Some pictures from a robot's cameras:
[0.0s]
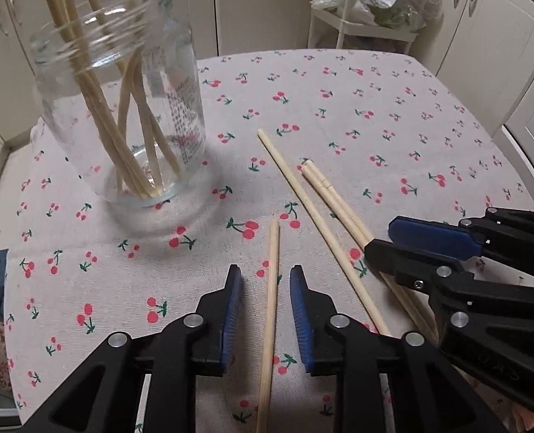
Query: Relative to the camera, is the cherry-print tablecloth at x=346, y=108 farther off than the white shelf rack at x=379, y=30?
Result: No
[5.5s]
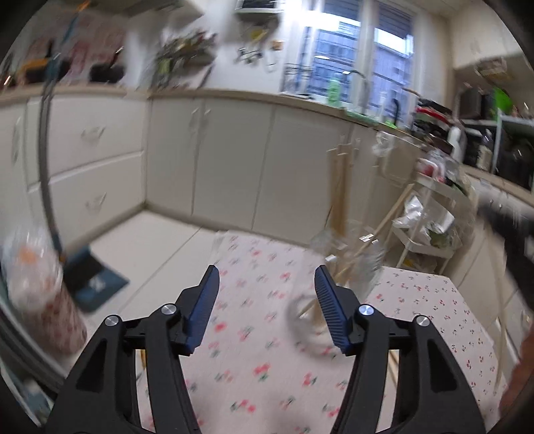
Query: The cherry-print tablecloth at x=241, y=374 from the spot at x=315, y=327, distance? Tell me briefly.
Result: Roughly 10.1 cm in a straight line.
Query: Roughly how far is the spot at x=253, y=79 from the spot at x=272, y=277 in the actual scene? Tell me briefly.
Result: Estimated: 148.8 cm.
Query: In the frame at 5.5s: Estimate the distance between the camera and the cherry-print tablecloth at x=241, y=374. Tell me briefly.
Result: 14.4 cm or so.
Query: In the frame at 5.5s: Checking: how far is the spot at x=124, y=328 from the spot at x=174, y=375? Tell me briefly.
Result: Just about 3.6 cm.
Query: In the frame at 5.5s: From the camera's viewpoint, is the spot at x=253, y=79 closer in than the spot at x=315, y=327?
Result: No
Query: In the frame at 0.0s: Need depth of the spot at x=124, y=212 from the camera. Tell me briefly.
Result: About 14.1 cm from the camera.
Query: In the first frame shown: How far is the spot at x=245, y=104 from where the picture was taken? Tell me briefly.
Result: Looks like 19.5 cm.
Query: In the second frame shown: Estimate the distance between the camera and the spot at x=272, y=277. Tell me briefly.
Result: Roughly 28.2 cm.
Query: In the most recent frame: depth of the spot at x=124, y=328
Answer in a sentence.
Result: It's about 6.1 cm away.
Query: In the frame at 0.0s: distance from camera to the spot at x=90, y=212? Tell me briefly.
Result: Close to 13.8 cm.
